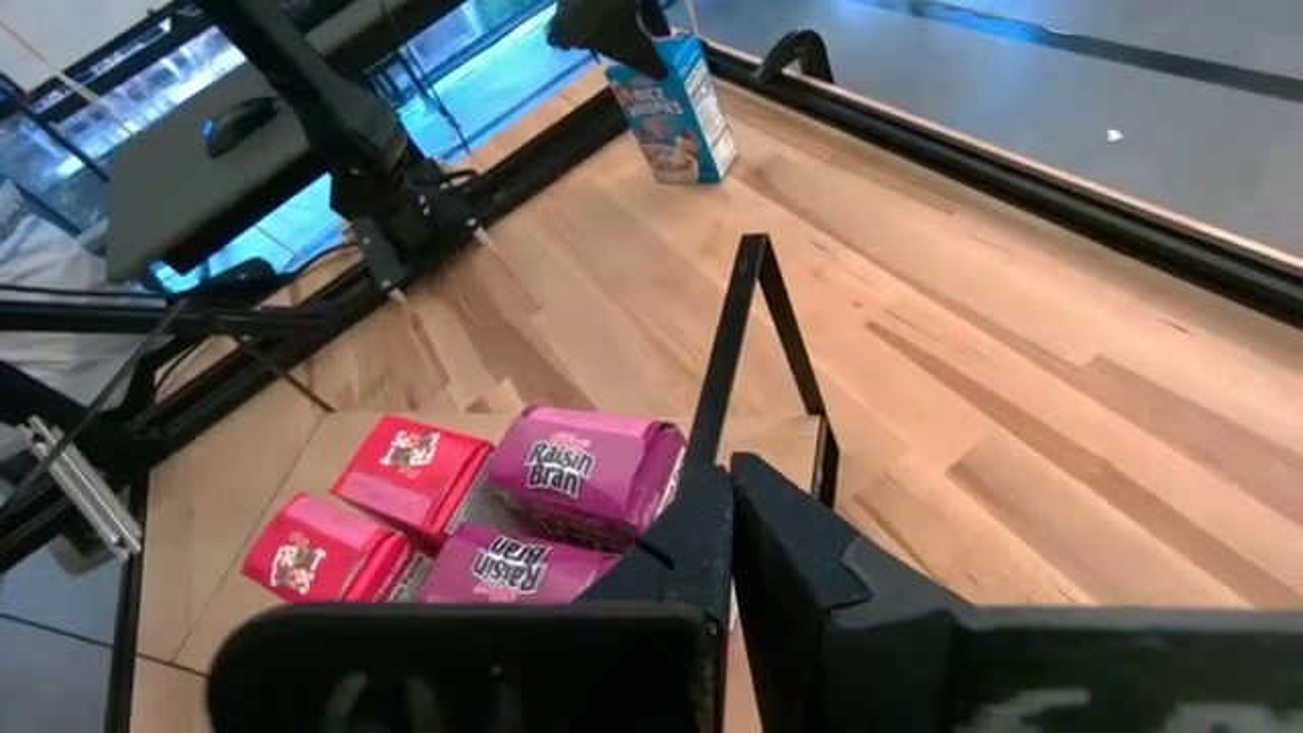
The physical width of the red box located at (x=410, y=479) comes out to 4.3 cm.
Of the two, the red box located at (x=410, y=479) and the blue cereal box located at (x=681, y=131), the farther is the blue cereal box.
By my estimate, the magenta cereal box located at (x=495, y=567) is 22.6 cm from the camera.
